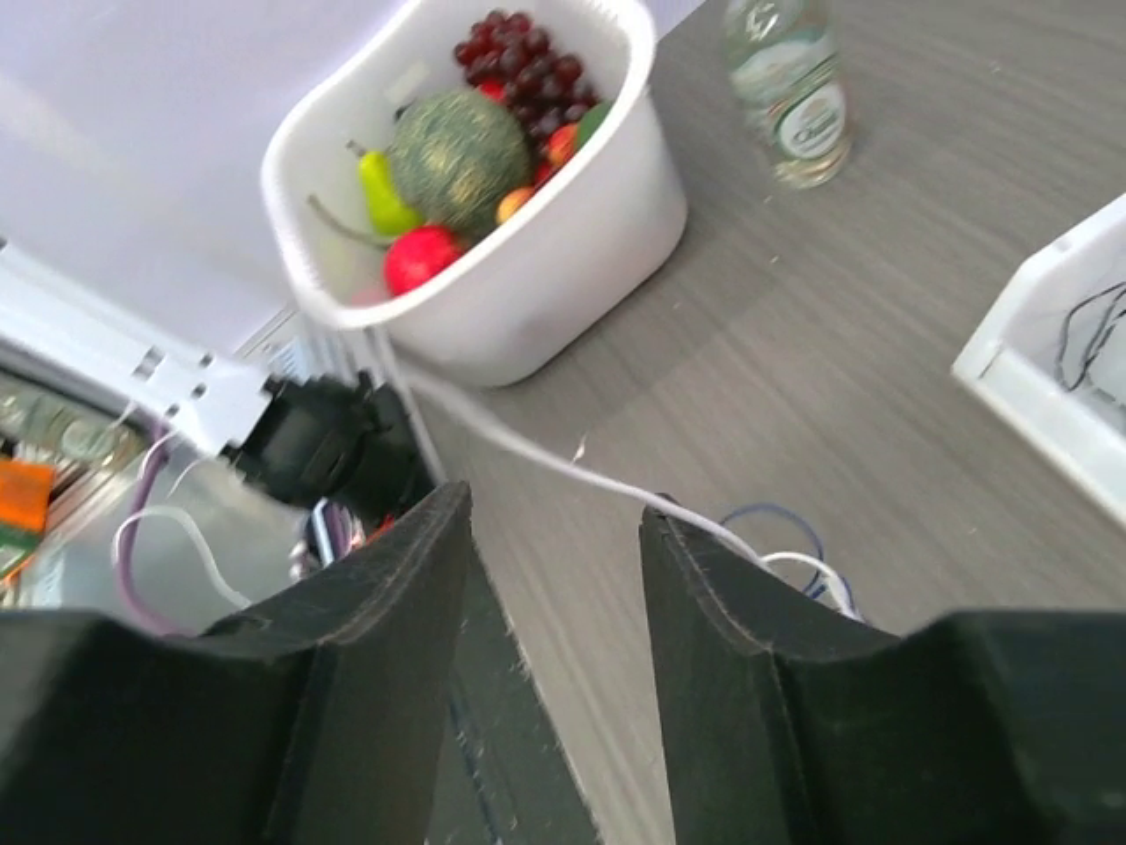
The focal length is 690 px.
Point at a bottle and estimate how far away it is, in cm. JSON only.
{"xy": [780, 48], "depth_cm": 39.6}
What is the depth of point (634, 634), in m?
0.406
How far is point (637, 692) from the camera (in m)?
0.390
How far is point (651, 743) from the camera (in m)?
0.375
